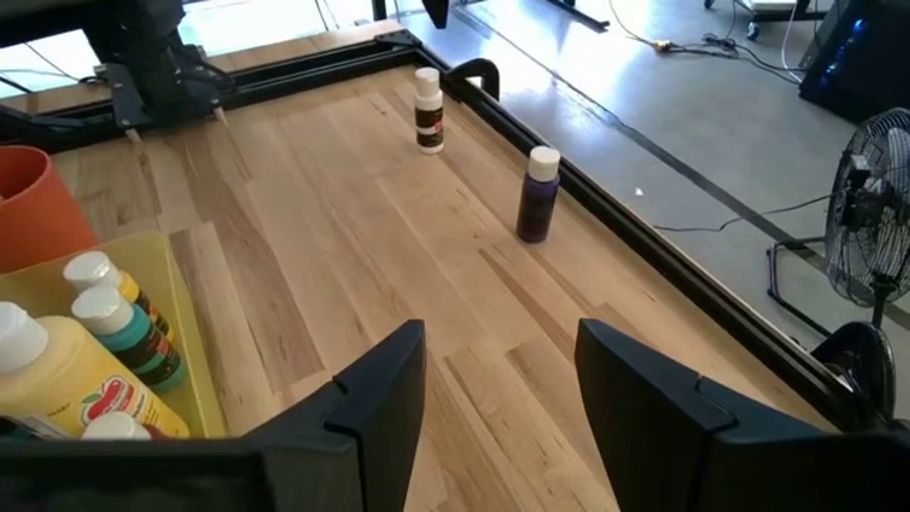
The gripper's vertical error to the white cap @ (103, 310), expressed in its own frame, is 7.9 centimeters down.
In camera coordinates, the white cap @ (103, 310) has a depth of 29.0 centimeters.
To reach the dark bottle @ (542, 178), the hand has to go right.
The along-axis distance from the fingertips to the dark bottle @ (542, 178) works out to 32.3 centimeters.
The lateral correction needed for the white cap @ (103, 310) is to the left.
